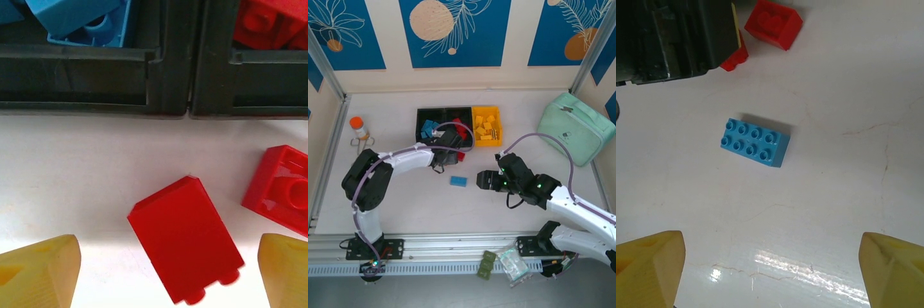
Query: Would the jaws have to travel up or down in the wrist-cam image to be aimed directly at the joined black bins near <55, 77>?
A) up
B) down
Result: A
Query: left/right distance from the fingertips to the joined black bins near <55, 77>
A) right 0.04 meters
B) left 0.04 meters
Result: B
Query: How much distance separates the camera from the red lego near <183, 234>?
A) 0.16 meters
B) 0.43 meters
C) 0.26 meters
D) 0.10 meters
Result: D
